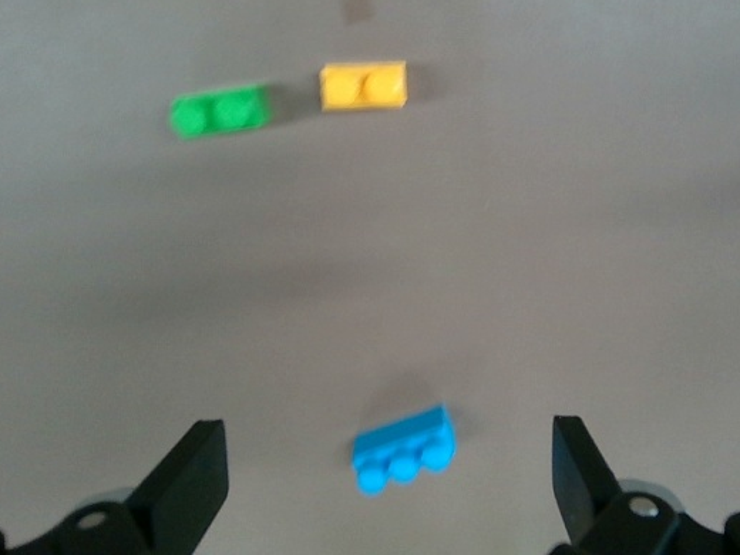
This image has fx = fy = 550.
Query: Panning a tight window horizontally from the green brick at [231, 110] toward the small yellow two-stud plastic block at [352, 86]: is that a pan to the left or right?
Result: Right.
Query: Which is safer from a crop that removes the top part of the photo, the blue brick at [392, 451] or the small yellow two-stud plastic block at [352, 86]?
Result: The blue brick.
Query: If a scanner read the photo column by column starting from the left, which would it reach first: the green brick at [231, 110] or the blue brick at [392, 451]?
Result: The green brick.
Query: In top-left-origin pixel coordinates, is the y of the green brick at [231, 110] minus the y of the blue brick at [392, 451] positive or negative?
Result: Negative.
Query: As the wrist camera sees it, which direction, right or left, brings the gripper toward contact with the small yellow two-stud plastic block at [352, 86]?
Result: Left.
